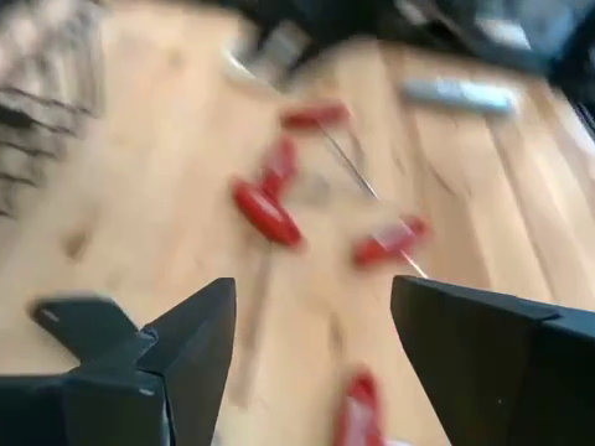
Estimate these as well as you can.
So how much further back is the surface at (402, 264) than the surface at (58, 297), then (centimetres)?
Answer: 7.4 cm
Which has the lower depth value, the surface at (341, 304) or the surface at (472, 388)?
Answer: The surface at (472, 388)
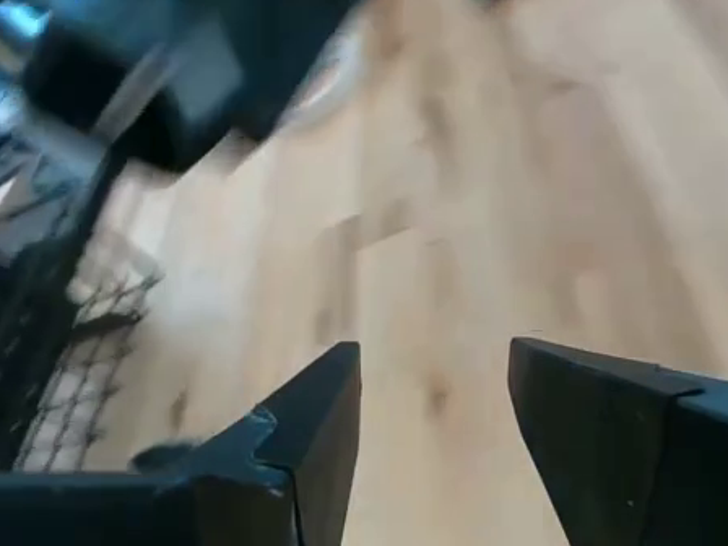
So how much further back is the surface at (161, 398) than the surface at (634, 150), then (centimetres)?
Answer: 10.1 cm
Which has the lower depth value, the surface at (649, 384) or the surface at (587, 25)?
Answer: The surface at (649, 384)
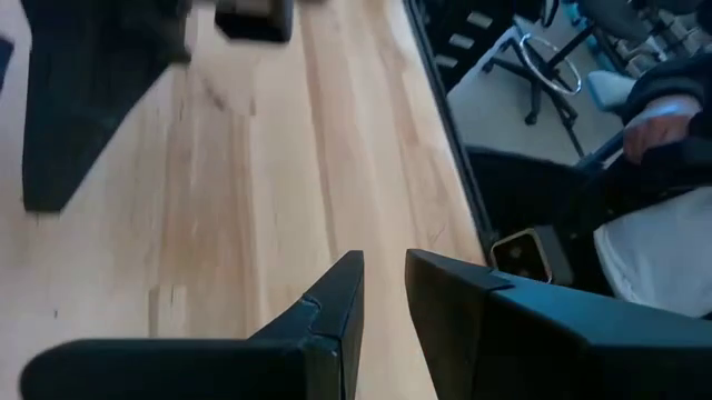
So how much further back is the surface at (88, 283) than the surface at (23, 180), then (centimetres)?
Answer: 6.7 cm
Which has the lower depth value, the surface at (513, 142) or the surface at (94, 160)?
Answer: The surface at (94, 160)
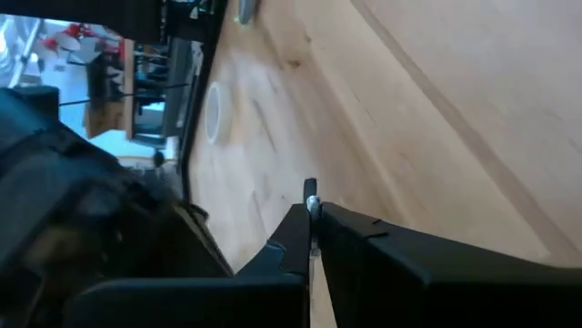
So how much further back is the surface at (365, 92) than the surface at (403, 103), then (centimetres)?
Answer: 2.8 cm
Which has the lower depth value, the surface at (340, 302) or the surface at (100, 87)?
Answer: The surface at (340, 302)
